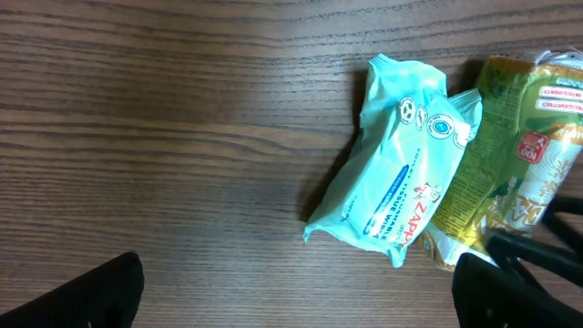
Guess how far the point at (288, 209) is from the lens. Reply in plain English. The camera is separated from the point at (288, 209) by 0.204 meters.
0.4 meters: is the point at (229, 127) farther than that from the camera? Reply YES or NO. NO
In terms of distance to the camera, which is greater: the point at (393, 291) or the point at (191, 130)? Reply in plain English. Of the point at (393, 291) and the point at (191, 130), the one sitting further away is the point at (393, 291).
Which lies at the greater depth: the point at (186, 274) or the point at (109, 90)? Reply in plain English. Of the two, the point at (186, 274) and the point at (109, 90), the farther is the point at (186, 274).
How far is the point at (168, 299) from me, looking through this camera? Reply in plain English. From the viewpoint of this photo, the point at (168, 299) is 0.217 meters away.
